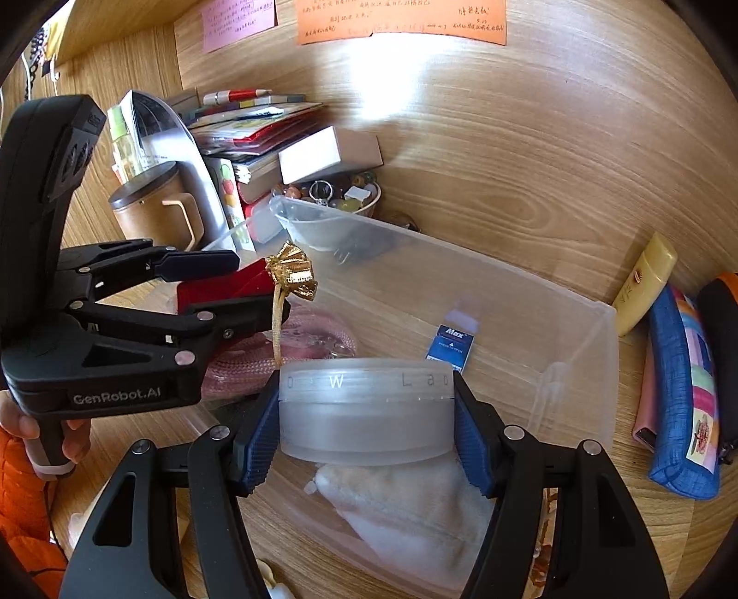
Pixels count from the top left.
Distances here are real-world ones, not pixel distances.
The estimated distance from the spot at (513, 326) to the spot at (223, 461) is 17.6 centimeters.
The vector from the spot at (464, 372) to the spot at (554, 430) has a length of 7.8 centimeters.
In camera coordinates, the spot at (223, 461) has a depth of 6.4 centimeters.
